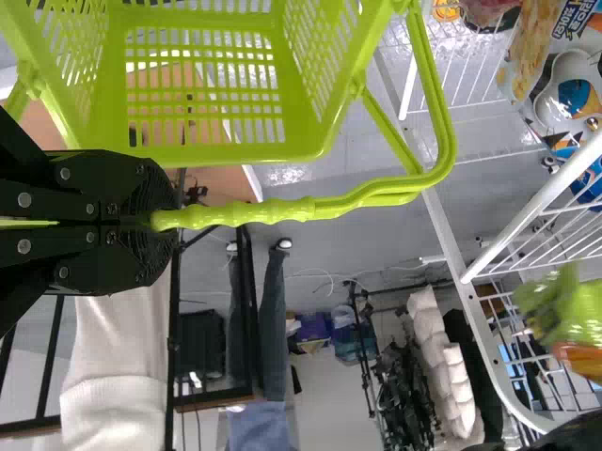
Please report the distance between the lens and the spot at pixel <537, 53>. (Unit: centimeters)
Around 42.6 cm.

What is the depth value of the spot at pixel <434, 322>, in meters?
Roughly 2.923 m.

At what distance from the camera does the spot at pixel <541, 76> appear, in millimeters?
Depth: 437 mm.

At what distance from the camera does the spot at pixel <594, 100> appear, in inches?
I'd say 15.7 in.

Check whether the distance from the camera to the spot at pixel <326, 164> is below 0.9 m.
No.

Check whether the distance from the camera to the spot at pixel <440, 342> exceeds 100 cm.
Yes.

